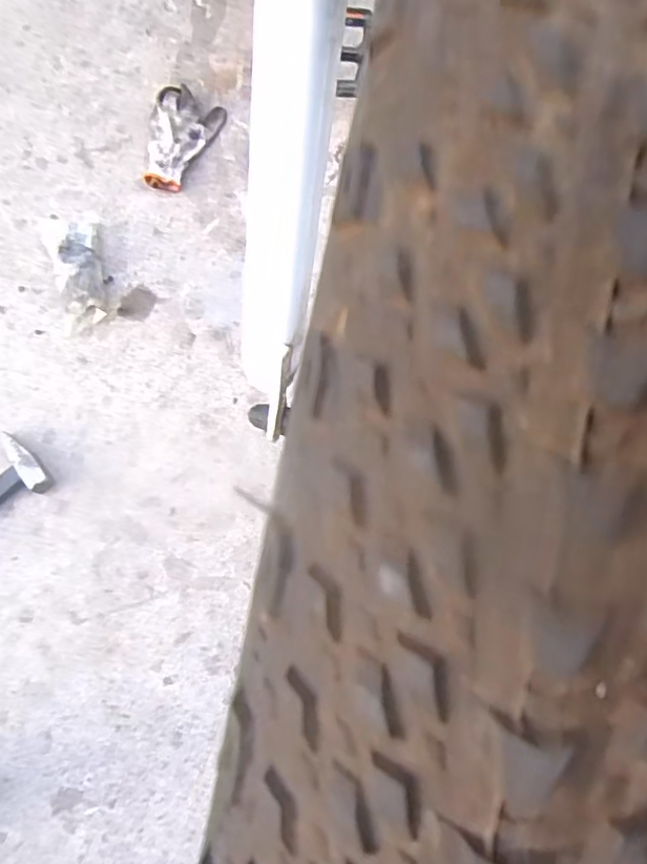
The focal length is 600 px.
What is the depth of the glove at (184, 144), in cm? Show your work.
Opposite edges: (196, 99), (145, 183)
Real span ≈ 13.8 cm
Span in pixels = √((196 − 145)² + (183 − 99)²) = 98 px
Distance = focal length × real span ÷ span in pixels = 600 × 13.8 ÷ 98 = 84.5 cm
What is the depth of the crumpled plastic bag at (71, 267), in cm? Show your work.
Opposite edges: (52, 217), (86, 329)
Real span ≈ 15.1 cm
Span in pixels = √((86 − 52)² + (329 − 217)²) = 117 px
Distance = focal length × real span ÷ span in pixels = 600 × 15.1 ÷ 117 = 77.4 cm
